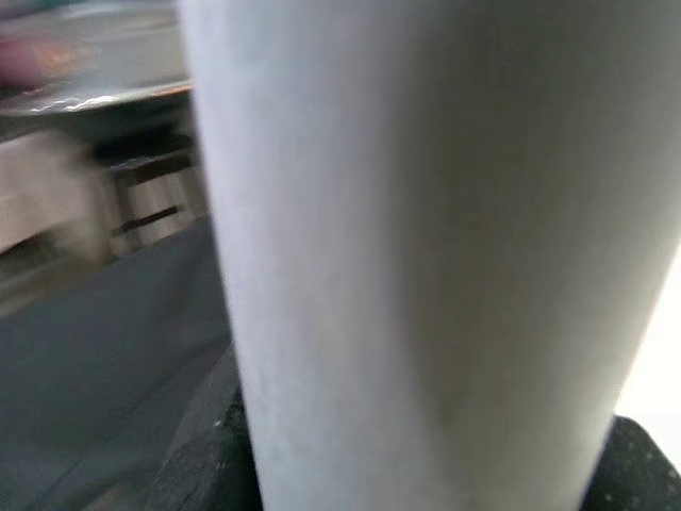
[request] Say the depth of the surface at x=557, y=422. (Unit: cm) Round it. Say it as you would aloud.
[reply] Six centimetres.
[request] Is the leg near x=425, y=234 less than 3 centimetres out from the lens?
[reply] No.
[request] Tell me the distance from the camera to the surface at x=454, y=49. (Unit: cm) Round it. Say it as you would aloud.
[reply] Four centimetres.
